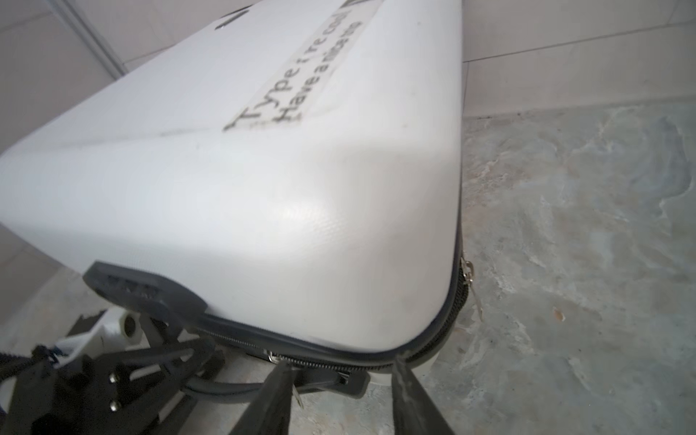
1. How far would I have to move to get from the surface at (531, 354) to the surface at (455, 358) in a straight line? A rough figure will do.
6 cm
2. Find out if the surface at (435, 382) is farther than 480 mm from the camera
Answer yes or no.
No
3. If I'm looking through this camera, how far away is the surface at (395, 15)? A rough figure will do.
12 cm
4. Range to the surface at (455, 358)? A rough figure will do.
21 cm
